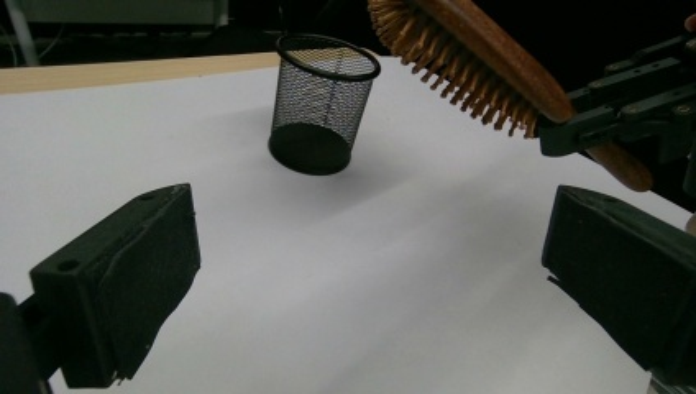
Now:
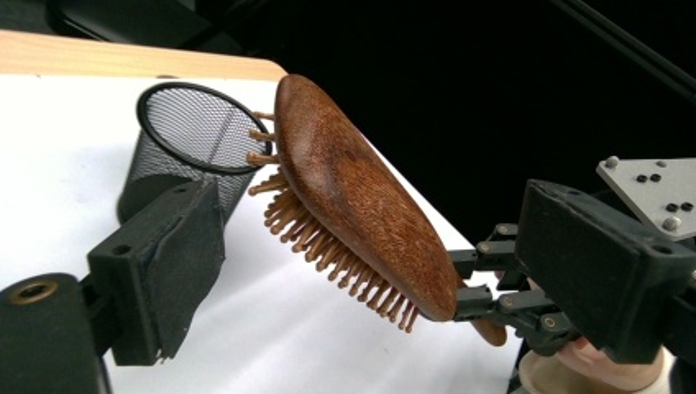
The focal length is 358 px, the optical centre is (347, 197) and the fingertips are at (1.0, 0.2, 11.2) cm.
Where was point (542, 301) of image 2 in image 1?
[672, 98]
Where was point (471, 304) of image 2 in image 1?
[591, 123]
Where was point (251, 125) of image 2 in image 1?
[361, 57]
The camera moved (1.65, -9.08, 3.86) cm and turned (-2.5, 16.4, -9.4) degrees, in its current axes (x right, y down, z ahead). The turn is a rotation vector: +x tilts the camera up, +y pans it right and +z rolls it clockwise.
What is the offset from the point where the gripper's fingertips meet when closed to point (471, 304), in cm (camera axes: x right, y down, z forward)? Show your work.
Match in image 1: (591, 123)
Lens distortion: small
Corrected for the turn = (591, 123) rotated by (2.5, -16.4, 9.4) degrees = (472, 146)
Parallax in y = 146 - 304 = -158 px
Pixels from centre = 146 - 197 = -51 px
Depth = (focal length × move down - pixels from centre × move ahead) / parallax = (358 × (-9.08) - (-51) × 3.86) / (-158) = (-3250.64 - (-196.86)) / (-158) = -3053.78 / (-158) = 19.3 cm
Right of the camera = (x - centre x) × depth / focal length = (471 - 347) × 19.3 / 358 = 6.7 cm
Down from the camera = (y - centre y) × depth / focal length = (304 - 197) × 19.3 / 358 = 5.8 cm
Offset = (right, down, depth) - fingertips = (6.7, 5.8, 19.3) - (1.0, 0.2, 11.2) = (5.7, 5.6, 8.1) cm
If I closed now, would that point be between the fingertips? no
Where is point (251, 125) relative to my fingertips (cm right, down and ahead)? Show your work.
Match in image 1: (361, 57)
Lens distortion: small
Corrected for the turn = (361, 57) rotated by (2.5, -16.4, 9.4) degrees = (282, 31)
Parallax in y = 31 - 125 = -94 px
Pixels from centre = 31 - 197 = -166 px
Depth = (focal length × move down - pixels from centre × move ahead) / parallax = (358 × (-9.08) - (-166) × 3.86) / (-94) = (-3250.64 - (-640.76)) / (-94) = -2609.88 / (-94) = 27.8 cm
Right of the camera = (x - centre x) × depth / focal length = (251 - 347) × 27.8 / 358 = -7.5 cm
Down from the camera = (y - centre y) × depth / focal length = (125 - 197) × 27.8 / 358 = -5.6 cm
Offset = (right, down, depth) - fingertips = (-7.5, -5.6, 27.8) - (1.0, 0.2, 11.2) = (-8.5, -5.8, 16.6) cm
If I closed now, would that point be between the fingertips? no
